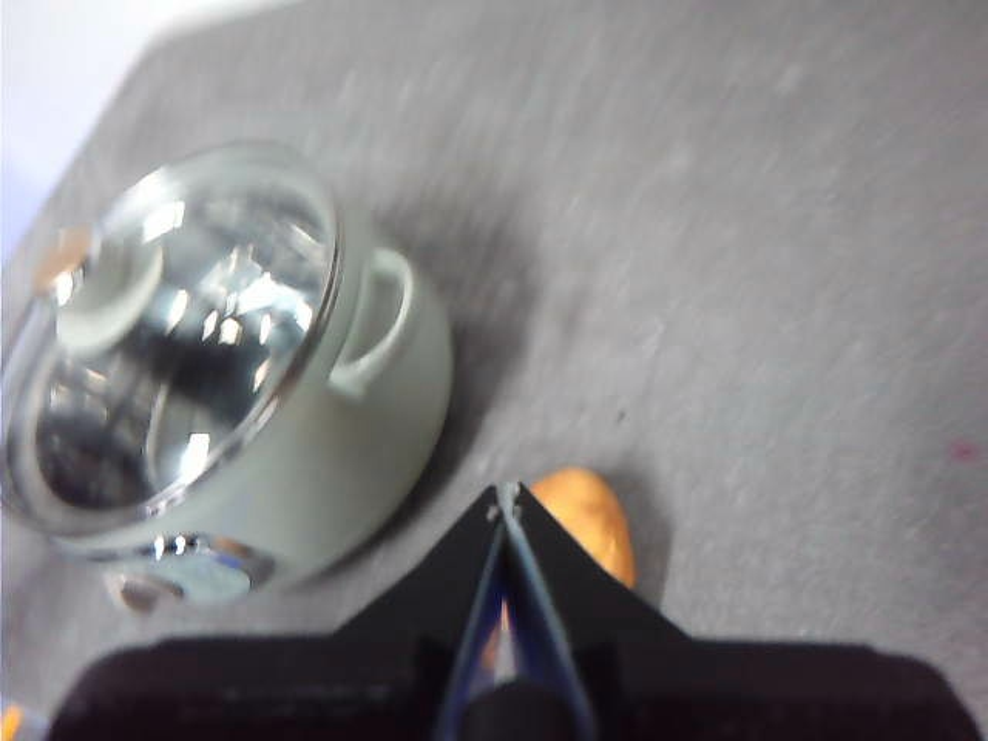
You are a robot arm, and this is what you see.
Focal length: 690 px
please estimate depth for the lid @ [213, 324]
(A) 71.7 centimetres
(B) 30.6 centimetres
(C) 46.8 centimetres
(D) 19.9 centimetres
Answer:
C
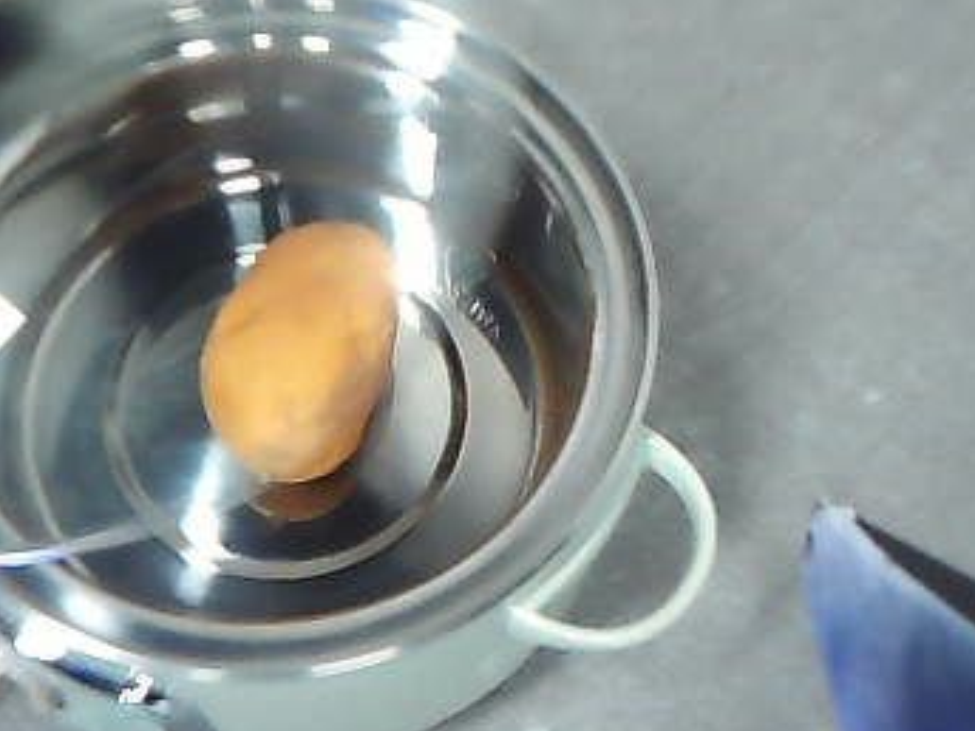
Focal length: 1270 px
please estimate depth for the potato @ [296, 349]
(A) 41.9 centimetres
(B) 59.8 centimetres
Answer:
A
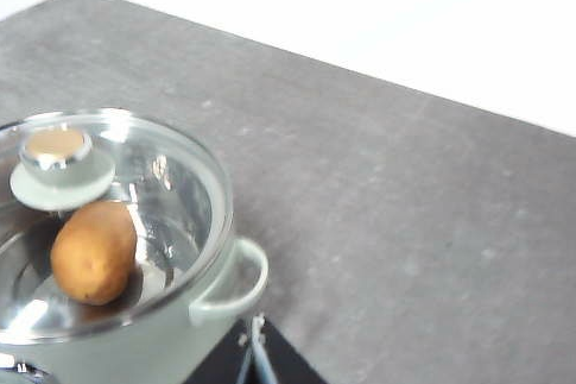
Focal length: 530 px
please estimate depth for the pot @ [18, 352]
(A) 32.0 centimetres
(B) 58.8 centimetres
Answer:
A
